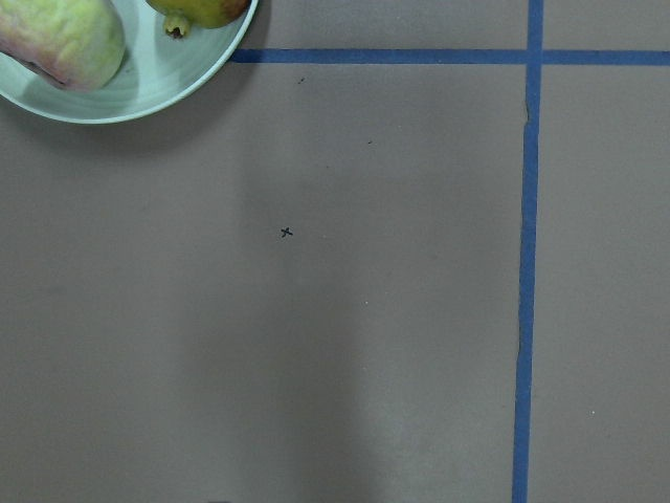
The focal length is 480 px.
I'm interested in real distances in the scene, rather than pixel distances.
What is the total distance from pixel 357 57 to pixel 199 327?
0.727 feet

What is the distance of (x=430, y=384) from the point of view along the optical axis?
336 mm

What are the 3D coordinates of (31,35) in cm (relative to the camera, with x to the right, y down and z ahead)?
(-17.2, -12.1, 27.2)

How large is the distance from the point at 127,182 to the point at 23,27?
11.3cm

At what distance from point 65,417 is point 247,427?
0.134 metres

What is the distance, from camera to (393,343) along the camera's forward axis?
337 mm

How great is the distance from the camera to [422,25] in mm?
338

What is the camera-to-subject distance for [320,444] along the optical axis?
1.115ft

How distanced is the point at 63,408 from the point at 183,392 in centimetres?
9.0

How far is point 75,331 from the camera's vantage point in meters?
0.351

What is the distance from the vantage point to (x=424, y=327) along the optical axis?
33.6 cm

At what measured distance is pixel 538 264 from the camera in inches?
13.07

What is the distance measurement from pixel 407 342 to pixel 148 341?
18.5cm

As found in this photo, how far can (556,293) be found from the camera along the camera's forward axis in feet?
1.086

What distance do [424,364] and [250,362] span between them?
0.122 meters

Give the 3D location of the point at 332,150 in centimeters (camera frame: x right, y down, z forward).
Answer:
(-0.3, -7.0, 34.1)

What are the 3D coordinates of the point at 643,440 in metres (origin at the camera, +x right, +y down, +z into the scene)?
(0.208, 0.129, 0.327)

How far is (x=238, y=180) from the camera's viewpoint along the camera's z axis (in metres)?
0.345
